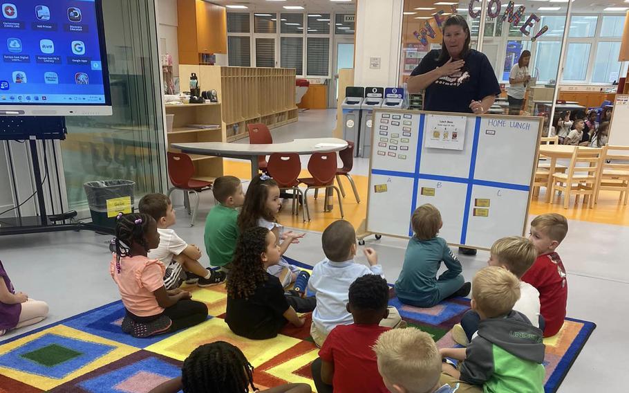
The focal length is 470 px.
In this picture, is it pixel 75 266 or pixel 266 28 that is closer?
pixel 75 266

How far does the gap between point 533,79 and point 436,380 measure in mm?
10065

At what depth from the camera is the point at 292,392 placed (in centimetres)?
173

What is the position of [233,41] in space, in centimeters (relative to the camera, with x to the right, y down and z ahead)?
(-307, -586, 1773)

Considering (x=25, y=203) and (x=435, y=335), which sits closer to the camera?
(x=435, y=335)

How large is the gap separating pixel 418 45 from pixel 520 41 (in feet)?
9.77

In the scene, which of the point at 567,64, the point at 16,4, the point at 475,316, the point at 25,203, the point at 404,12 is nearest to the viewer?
the point at 475,316

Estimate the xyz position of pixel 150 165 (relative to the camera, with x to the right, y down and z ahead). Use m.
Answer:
(-1.78, -0.34, 5.09)

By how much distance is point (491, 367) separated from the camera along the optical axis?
5.75 feet

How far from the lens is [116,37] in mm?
4602

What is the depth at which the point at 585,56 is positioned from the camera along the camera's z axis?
14.7 metres

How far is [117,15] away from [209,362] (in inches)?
168

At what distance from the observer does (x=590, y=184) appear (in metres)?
6.06

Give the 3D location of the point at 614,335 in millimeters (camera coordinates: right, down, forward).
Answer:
(1819, 839, 2844)

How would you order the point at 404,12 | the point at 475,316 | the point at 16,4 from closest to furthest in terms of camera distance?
the point at 475,316 < the point at 16,4 < the point at 404,12

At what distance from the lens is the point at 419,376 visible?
55.5 inches

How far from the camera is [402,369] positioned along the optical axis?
1.42 meters

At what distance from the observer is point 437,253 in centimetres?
296

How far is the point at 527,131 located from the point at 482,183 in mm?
510

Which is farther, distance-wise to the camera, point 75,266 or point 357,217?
point 357,217

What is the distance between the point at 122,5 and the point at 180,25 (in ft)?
28.8

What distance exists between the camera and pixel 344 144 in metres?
5.30

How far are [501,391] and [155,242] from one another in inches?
72.3
